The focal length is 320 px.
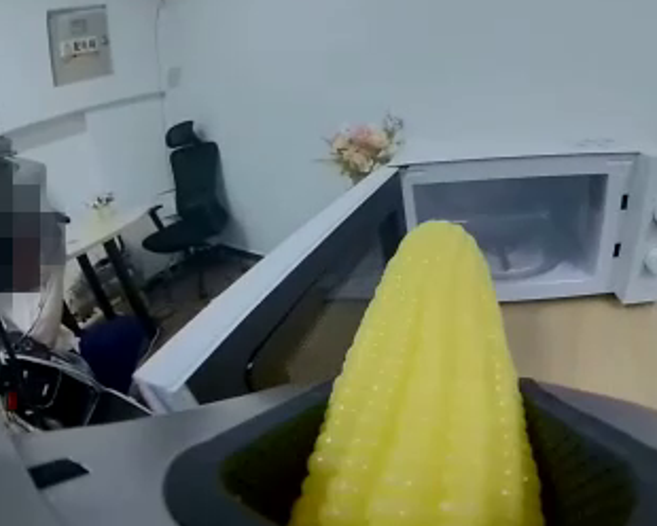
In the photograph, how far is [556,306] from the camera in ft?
1.40

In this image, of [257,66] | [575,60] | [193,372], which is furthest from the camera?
[257,66]

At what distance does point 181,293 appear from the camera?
2.49m

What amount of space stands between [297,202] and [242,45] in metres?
0.99

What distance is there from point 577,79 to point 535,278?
83.4 cm

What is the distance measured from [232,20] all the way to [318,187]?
3.811ft

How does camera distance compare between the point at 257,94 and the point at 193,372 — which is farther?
the point at 257,94

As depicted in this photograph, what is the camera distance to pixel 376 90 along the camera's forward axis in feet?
4.16

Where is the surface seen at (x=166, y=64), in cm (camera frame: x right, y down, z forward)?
(-135.8, -147.0, 226.1)

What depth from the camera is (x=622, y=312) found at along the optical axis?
363mm

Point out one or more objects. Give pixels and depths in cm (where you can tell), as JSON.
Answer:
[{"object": "white microwave", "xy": [539, 225], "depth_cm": 56.7}, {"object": "yellow corn cob", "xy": [424, 454]}]

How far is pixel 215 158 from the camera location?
2350 mm

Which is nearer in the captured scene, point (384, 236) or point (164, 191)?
point (384, 236)

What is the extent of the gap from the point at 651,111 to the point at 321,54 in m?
1.42

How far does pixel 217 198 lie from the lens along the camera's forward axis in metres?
2.50

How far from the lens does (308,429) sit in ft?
0.33

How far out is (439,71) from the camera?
41.02 inches

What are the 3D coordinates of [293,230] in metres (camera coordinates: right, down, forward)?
(-0.228, -0.209, 2.122)
